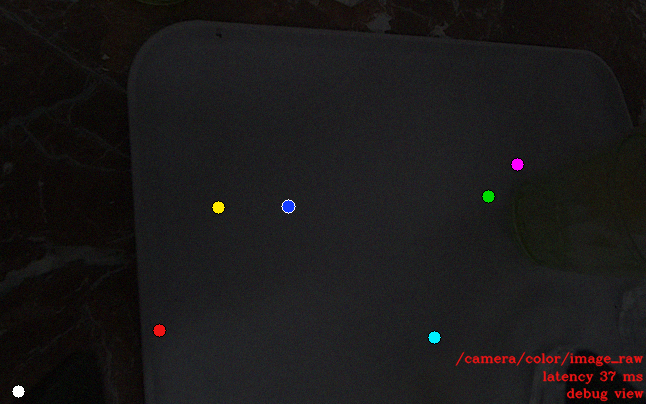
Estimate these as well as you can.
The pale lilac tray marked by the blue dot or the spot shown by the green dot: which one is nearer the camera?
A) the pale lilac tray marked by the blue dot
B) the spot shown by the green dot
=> A
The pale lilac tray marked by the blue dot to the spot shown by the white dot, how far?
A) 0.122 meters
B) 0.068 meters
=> A
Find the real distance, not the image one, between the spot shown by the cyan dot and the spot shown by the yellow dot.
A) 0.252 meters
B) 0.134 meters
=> B
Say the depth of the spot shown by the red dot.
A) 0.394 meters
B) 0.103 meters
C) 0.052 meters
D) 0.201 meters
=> D
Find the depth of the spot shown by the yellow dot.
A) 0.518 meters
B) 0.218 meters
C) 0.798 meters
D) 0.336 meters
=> B
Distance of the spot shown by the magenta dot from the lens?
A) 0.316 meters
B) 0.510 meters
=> A
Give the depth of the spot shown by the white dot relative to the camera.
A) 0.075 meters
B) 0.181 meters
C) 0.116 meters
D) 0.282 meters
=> B
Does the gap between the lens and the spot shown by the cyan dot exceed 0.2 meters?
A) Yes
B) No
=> A
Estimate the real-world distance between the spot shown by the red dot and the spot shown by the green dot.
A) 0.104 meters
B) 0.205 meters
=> B
